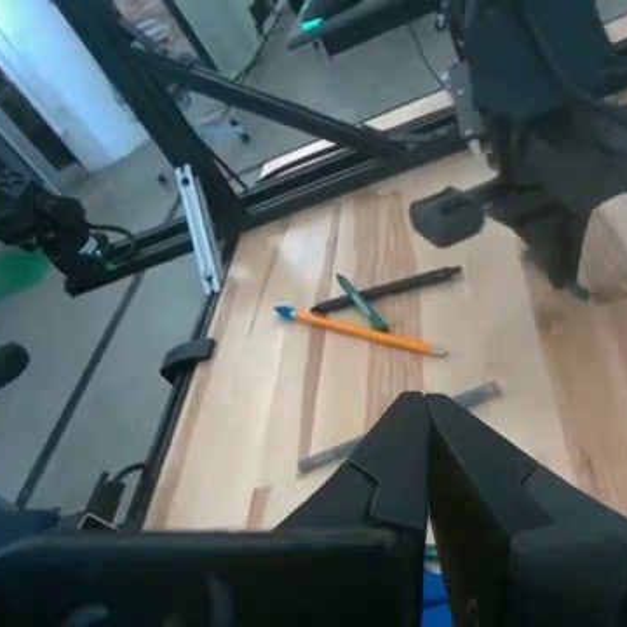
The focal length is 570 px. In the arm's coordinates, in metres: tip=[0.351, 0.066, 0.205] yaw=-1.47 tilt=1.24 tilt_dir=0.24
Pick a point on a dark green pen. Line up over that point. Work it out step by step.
Dark green pen: at (361, 303)
Going straight down, the gripper lands: below the image
Offset right in the image ≈ -0.105 m
Offset up in the image ≈ 0.314 m
Image right, in the arm's axes = (cos(yaw), sin(yaw)) = (cos(-1.47), sin(-1.47)) = (0.101, -0.995)
Image up, in the arm's axes = (-sin(yaw), cos(yaw)) = (0.995, 0.101)
Move = offset right · image right + offset up · image up = -0.105 · (0.101, -0.995) + 0.314 · (0.995, 0.101) = (0.302, 0.136) m
New position = tip + move = (0.351, 0.066) + (0.302, 0.136) = (0.653, 0.202) m
Distance to move = √(0.302² + 0.136²) = 0.331 m
Lined up to begin with (within 0.02 m)? 0.331 ≥ 0.02, so no
